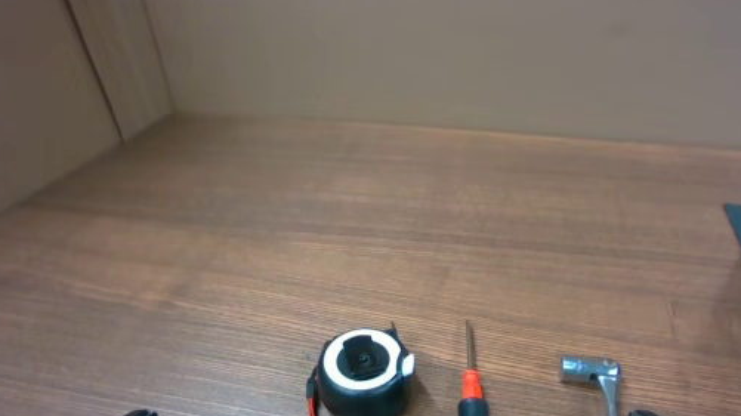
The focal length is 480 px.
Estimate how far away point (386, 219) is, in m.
0.449
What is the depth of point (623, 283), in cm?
36.5
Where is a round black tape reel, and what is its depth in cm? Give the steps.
Position in the image: (367, 363)
Opposite edges: (317, 378), (410, 378)
Size in the image = 410 − 317 = 93 px
Real size ≈ 5.1 cm
Distance from the camera = focal length × real size ÷ size in the image = 480 × 5.1 ÷ 93 = 26.3 cm
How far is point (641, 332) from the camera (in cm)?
32.4
